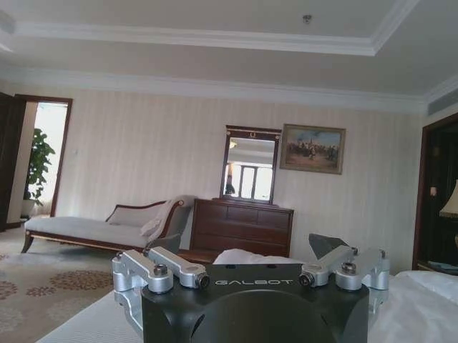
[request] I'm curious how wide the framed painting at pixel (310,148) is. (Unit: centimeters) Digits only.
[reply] 76.8
